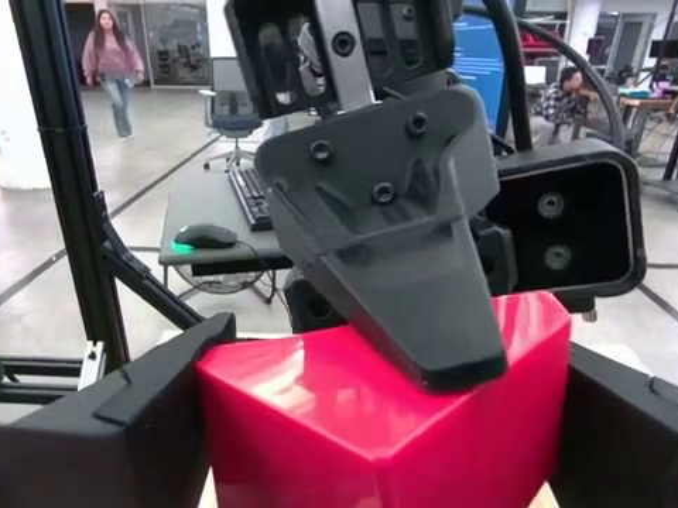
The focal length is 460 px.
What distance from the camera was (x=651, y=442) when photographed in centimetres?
6.4

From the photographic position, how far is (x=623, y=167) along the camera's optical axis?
0.461ft

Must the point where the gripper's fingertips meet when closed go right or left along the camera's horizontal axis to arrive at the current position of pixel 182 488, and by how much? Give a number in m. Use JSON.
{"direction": "left", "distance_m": 0.034}

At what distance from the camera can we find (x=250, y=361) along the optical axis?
0.260ft

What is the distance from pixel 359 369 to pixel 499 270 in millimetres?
90

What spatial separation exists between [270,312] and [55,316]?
1105mm

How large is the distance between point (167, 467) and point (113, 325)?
54.4 cm

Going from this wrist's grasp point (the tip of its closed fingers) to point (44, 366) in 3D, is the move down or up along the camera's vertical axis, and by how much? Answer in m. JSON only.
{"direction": "down", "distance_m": 0.143}

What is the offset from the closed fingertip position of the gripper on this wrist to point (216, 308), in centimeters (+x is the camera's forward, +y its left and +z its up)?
(228.3, 65.0, -26.6)

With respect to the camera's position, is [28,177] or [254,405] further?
[28,177]

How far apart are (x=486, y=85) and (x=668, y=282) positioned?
9.077 ft

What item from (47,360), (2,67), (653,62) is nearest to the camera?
(47,360)

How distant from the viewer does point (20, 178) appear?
3.810 meters

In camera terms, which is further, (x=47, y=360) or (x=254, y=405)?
(x=47, y=360)

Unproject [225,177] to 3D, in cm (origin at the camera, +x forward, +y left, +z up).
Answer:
(135.7, 33.9, 22.9)

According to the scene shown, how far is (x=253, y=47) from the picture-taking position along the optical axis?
12.8 cm

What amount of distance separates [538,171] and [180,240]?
84.6 cm

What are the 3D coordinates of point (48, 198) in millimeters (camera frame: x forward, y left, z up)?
(3876, 2511, 483)

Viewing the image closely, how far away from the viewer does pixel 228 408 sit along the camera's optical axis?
0.075 metres

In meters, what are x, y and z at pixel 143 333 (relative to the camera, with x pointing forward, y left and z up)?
(2.088, 0.904, -0.368)

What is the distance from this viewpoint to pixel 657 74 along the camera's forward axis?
4245 mm

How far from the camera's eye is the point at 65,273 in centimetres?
273.2

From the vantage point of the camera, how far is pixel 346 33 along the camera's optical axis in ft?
0.399

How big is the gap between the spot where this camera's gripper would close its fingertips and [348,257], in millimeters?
31

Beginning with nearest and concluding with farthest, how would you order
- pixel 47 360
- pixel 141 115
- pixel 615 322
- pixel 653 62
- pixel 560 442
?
1. pixel 560 442
2. pixel 47 360
3. pixel 615 322
4. pixel 653 62
5. pixel 141 115

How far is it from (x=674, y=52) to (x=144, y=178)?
496.5 cm

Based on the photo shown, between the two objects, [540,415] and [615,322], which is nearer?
[540,415]
